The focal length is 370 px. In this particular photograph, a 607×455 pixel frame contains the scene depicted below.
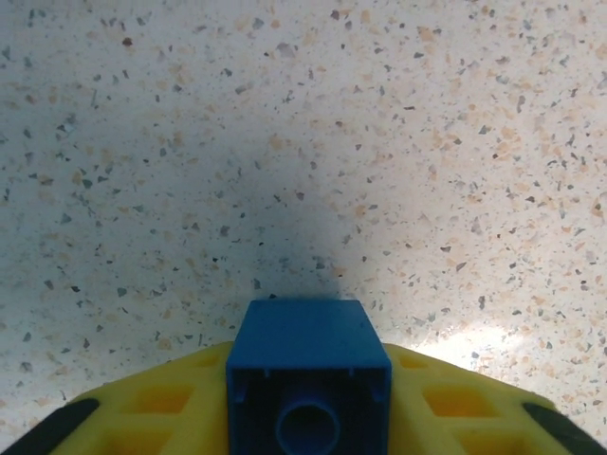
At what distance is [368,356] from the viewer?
7.2 cm

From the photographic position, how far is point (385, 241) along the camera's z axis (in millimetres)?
112

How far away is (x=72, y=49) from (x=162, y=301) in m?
0.073

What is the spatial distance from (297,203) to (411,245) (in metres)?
0.037

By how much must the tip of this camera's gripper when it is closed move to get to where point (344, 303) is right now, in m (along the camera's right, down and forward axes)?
(0.011, -0.012, 0.014)

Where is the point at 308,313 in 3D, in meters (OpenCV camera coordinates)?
(0.001, 0.023, 0.098)

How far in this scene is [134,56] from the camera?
0.326 ft

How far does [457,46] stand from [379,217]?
0.054 m

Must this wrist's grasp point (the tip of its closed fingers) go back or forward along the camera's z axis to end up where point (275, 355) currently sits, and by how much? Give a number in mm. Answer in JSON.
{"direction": "back", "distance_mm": 21}

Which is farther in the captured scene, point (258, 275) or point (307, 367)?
point (258, 275)

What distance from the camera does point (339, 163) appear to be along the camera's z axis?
108mm

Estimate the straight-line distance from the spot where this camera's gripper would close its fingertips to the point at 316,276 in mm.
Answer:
27

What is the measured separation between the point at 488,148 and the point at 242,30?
3.13 inches

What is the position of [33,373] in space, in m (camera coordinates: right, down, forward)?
(-0.080, 0.043, 0.108)

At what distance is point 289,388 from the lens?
7.0 centimetres

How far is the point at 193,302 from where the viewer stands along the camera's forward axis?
4.30 inches

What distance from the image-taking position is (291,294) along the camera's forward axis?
11.1cm

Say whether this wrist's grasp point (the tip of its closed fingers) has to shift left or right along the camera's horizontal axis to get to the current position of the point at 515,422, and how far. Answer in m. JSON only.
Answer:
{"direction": "right", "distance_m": 0.032}

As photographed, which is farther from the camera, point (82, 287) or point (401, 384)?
point (82, 287)

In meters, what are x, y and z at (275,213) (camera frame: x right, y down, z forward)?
(-0.008, -0.004, 0.108)

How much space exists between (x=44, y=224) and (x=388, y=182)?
99mm

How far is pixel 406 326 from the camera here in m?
0.116

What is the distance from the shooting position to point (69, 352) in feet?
0.354

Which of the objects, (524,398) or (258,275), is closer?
(524,398)

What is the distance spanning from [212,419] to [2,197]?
8.8cm
